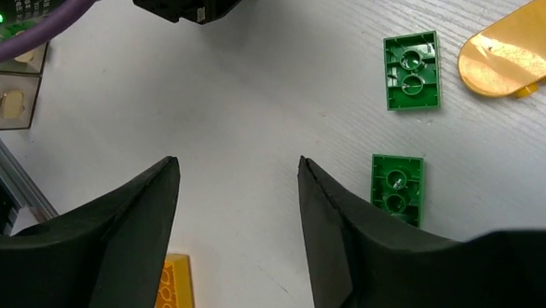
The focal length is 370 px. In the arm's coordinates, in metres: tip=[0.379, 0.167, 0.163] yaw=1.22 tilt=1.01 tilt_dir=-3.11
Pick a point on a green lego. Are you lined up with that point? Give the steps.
Green lego: pixel (412, 63)
Where the gripper would land if lowered vertically: (345, 151)
Gap right in the picture ~ 0.050 m
Gap up in the picture ~ 0.059 m
Picture right, in the arm's axes = (cos(yaw), sin(yaw)) = (cos(1.22), sin(1.22)) = (0.344, 0.939)
Picture up, in the arm's axes = (-sin(yaw), cos(yaw)) = (-0.939, 0.344)
Move = gap right * picture right + gap up * picture up = 0.050 * (0.344, 0.939) + 0.059 * (-0.939, 0.344) = (-0.038, 0.067) m
New position = tip + move = (0.379, 0.167) + (-0.038, 0.067) = (0.341, 0.234) m
Distance to move = sqrt((-0.038)**2 + 0.067**2) = 0.077 m
Lined up (within 0.02 m)? 0.077 >= 0.02, so no
